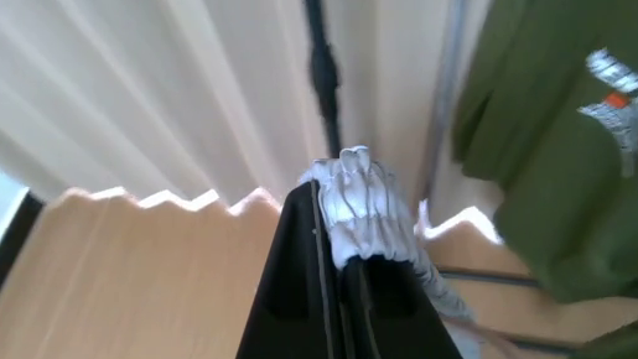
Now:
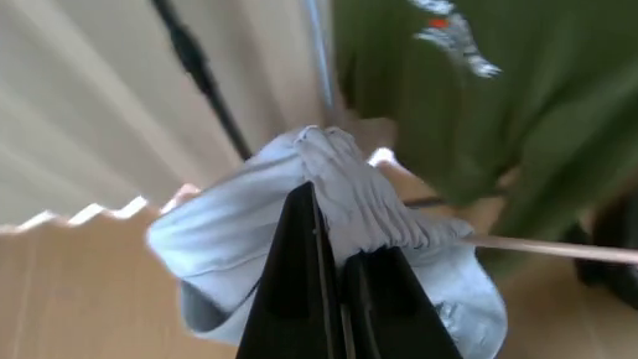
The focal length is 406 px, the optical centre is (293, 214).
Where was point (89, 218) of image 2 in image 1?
[158, 204]
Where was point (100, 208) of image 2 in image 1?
[172, 196]
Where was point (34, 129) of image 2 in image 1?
[136, 108]
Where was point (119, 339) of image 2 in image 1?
[156, 328]
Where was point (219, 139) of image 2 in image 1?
[307, 158]
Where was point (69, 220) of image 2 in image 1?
[139, 202]
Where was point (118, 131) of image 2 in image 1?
[212, 128]
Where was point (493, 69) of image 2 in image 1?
out of view
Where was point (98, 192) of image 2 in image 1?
[175, 179]
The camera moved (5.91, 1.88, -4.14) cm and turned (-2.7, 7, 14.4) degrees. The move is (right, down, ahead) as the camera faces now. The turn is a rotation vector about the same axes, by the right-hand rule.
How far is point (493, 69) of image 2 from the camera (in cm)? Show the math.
In image 1: out of view, so can't triangulate
Estimated depth ≈ 41.1 cm
